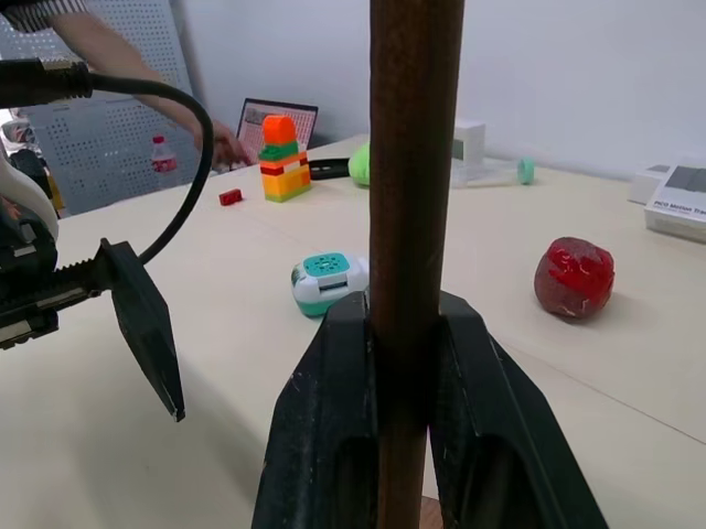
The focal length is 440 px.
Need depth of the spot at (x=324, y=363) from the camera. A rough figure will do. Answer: Estimated at 3 in.
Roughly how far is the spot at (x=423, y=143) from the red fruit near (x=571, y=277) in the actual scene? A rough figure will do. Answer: Around 11 in, point to point.
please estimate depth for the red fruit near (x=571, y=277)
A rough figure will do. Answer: I'd estimate 12 in.
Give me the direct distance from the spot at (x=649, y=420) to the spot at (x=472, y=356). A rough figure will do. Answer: About 9 in.
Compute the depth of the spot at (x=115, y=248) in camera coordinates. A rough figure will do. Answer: Maybe 7 in.
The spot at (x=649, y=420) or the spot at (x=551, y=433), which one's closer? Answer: Going with the spot at (x=551, y=433).
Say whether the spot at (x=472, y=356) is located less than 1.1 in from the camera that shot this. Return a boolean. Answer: False
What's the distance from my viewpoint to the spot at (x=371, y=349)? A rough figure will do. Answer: The spot at (x=371, y=349) sits about 3 in away.
